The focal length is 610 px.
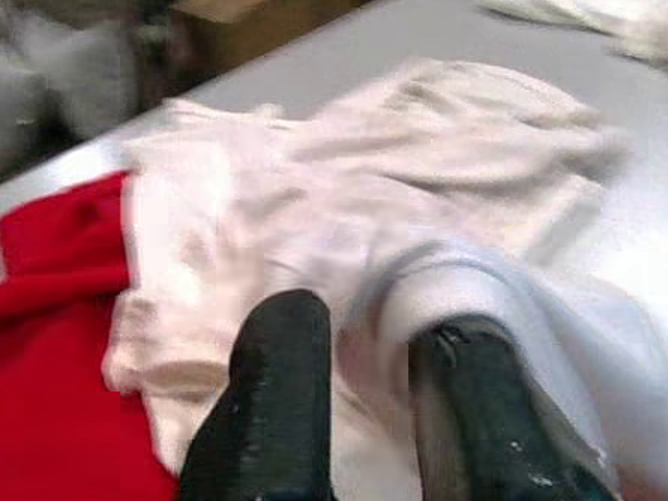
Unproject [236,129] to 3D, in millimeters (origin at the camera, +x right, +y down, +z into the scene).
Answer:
(-82, -101, 519)

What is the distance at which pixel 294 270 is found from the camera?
31.0cm

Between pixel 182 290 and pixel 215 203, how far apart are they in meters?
0.093

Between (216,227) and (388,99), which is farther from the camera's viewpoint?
(388,99)

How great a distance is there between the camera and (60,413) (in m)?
0.271

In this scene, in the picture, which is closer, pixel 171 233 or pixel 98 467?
pixel 98 467

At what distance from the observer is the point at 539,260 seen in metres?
0.347

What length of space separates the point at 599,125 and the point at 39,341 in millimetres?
394

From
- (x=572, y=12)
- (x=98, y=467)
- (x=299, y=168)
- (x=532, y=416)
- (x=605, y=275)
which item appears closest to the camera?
(x=532, y=416)

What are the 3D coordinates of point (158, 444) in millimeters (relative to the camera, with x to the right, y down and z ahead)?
(-71, 79, 243)

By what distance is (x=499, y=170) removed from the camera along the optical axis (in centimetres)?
39.8

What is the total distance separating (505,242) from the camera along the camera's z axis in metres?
0.358

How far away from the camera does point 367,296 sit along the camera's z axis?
9.9 cm

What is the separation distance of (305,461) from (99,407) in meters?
0.241

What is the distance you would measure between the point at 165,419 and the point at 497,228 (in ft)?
0.718

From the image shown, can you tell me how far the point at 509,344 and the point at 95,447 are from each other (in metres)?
0.221

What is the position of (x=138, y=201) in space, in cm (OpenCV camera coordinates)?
(-13.0, -3.2, 40.9)

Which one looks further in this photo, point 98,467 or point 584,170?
point 584,170

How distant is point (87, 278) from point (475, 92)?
1.134ft

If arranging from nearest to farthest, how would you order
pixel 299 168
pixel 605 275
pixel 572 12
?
pixel 605 275 → pixel 299 168 → pixel 572 12

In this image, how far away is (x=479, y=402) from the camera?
0.065 metres

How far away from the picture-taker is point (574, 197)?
1.244ft

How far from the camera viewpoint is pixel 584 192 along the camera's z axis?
380 millimetres
